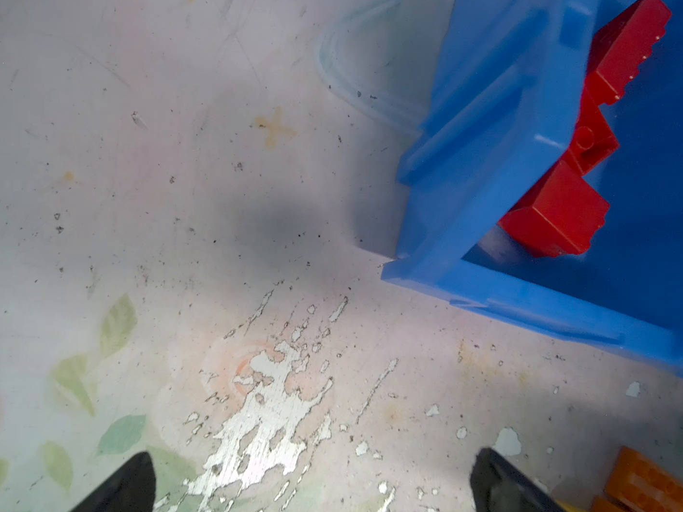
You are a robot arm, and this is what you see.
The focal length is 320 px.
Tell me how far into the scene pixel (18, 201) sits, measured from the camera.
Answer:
0.155 m
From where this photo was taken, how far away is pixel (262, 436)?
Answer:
0.174 m
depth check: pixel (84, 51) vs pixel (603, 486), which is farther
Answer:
Pixel (603, 486)
